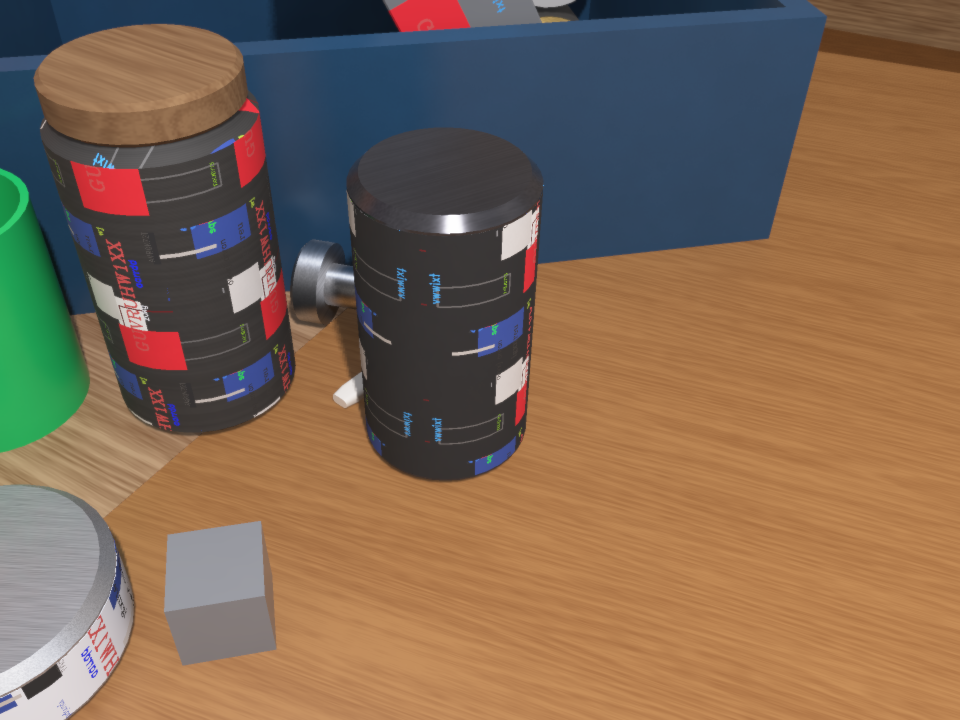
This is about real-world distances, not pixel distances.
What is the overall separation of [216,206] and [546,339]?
0.569 feet

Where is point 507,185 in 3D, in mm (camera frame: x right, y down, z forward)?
(9, -57, 307)

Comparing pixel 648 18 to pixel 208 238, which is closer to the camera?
pixel 208 238

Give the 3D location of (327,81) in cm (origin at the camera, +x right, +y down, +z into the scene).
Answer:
(-6.4, -11.7, 39.8)

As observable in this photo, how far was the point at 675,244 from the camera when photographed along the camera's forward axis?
49.5 cm

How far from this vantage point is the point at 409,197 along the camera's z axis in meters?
0.300

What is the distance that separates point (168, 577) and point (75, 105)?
0.494 feet

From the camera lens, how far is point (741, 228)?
49.8cm

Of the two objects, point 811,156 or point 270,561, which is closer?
point 270,561

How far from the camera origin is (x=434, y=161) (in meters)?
0.318

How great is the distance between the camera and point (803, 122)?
2.001 feet

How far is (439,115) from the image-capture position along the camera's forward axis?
41.9 centimetres

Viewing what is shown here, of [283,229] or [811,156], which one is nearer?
[283,229]

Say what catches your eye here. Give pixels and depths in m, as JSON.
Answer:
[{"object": "cube", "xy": [219, 593], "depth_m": 0.295}, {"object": "jar", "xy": [171, 220], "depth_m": 0.317}]

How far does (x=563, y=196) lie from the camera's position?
18.14 inches

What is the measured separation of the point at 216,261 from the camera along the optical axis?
0.334 m

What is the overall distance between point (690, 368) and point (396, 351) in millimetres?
157

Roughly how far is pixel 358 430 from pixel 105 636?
131 millimetres
